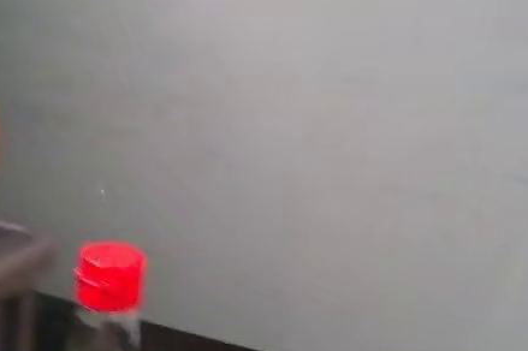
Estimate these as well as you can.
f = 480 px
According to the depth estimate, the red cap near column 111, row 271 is 196 mm from the camera.
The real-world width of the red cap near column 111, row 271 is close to 28 mm.
